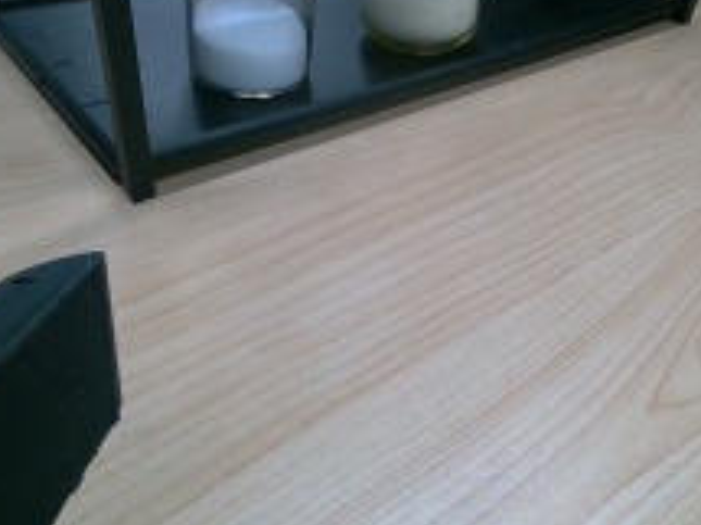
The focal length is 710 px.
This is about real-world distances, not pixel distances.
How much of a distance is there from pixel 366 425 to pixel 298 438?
2.0cm

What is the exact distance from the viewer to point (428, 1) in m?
0.365

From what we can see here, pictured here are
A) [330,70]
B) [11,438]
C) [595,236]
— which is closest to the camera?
[11,438]

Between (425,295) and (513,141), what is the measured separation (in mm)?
121

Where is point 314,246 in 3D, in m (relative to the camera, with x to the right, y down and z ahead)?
(-0.013, -0.006, 0.261)

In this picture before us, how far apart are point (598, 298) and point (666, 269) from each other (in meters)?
0.036

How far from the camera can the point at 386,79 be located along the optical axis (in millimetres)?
353

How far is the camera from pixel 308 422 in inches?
7.87

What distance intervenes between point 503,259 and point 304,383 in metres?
0.094

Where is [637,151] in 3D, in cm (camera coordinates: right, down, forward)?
(13.5, -5.2, 33.0)

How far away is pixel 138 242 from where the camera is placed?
0.840 feet

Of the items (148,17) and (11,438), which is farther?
(148,17)

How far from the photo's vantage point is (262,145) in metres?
0.309

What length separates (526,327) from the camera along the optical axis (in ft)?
0.768

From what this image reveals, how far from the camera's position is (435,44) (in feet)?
1.248

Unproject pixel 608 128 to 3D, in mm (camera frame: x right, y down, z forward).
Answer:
(127, -66, 346)

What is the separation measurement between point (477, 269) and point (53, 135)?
0.193 metres

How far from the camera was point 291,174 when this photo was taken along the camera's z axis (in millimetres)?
298

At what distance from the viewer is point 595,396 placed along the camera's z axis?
0.213 m

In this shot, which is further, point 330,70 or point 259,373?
point 330,70

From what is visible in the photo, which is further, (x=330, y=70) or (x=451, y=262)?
(x=330, y=70)

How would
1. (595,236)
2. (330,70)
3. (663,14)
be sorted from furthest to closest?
(663,14)
(330,70)
(595,236)

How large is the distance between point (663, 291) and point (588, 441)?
8.0 cm
